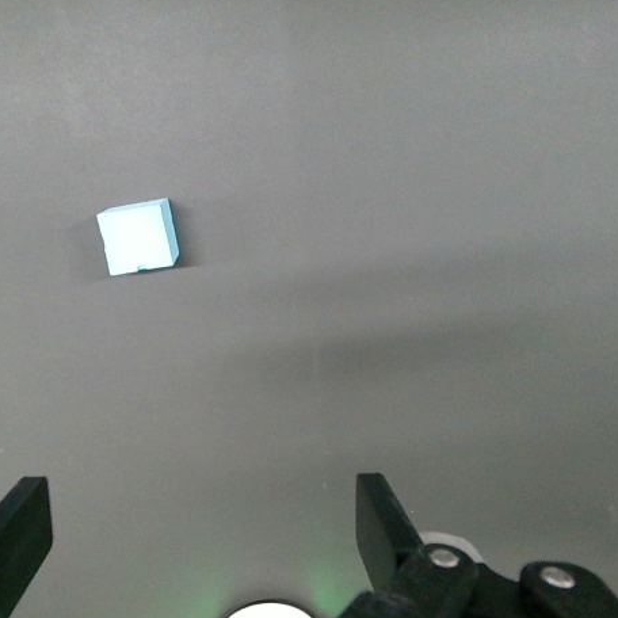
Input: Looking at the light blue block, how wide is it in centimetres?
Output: 6.5 centimetres
